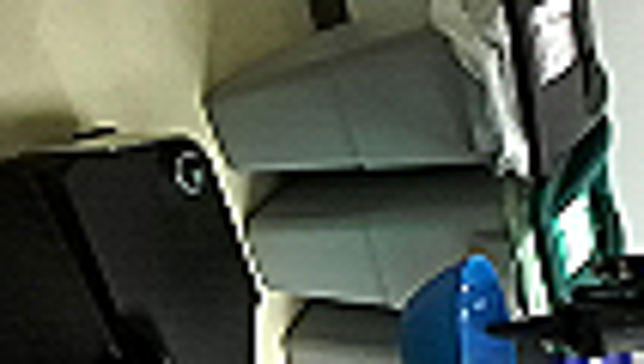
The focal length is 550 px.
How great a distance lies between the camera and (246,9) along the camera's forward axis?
1346 millimetres

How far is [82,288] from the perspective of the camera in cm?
62.2

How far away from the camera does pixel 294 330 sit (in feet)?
4.616

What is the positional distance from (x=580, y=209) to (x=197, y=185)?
2.189 ft

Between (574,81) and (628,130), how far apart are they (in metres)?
0.505

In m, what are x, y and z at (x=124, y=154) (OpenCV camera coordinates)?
(-0.249, -0.035, 0.686)

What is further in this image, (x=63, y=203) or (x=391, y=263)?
(x=391, y=263)

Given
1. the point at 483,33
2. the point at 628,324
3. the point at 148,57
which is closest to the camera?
the point at 628,324

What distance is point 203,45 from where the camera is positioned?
3.971 ft

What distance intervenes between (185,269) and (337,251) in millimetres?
495

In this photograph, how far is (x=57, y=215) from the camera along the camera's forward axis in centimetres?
61.9

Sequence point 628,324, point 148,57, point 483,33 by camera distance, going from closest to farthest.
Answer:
point 628,324
point 483,33
point 148,57

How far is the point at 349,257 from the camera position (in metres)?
1.139

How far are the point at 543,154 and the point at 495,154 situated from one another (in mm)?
70

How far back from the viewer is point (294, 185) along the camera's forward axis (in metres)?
1.343

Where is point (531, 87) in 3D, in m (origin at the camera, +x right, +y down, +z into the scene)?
(0.291, -0.131, 0.804)

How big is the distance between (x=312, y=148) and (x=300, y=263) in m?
0.281

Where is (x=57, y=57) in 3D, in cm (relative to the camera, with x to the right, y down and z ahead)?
(-44.7, -21.1, 92.0)

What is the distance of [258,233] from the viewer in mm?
1272

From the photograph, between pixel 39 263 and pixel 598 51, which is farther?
pixel 598 51

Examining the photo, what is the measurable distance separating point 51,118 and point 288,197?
1.854ft

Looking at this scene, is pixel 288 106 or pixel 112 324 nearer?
pixel 112 324

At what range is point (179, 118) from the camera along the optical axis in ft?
3.662
